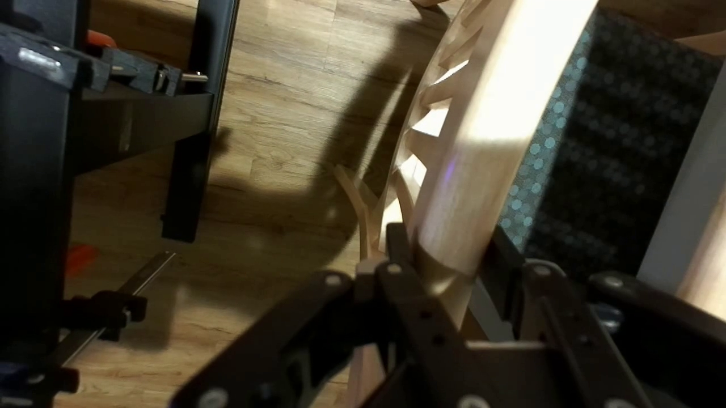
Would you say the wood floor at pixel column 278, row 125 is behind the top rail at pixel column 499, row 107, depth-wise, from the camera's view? yes
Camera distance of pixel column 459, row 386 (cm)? Approximately 7.3 centimetres.
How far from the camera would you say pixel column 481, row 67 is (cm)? It's 14.2 centimetres away.
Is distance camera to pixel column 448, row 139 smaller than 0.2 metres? yes
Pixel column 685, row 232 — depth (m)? Its depth is about 0.329 metres.
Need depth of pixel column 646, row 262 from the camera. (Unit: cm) That's 37.3 centimetres.
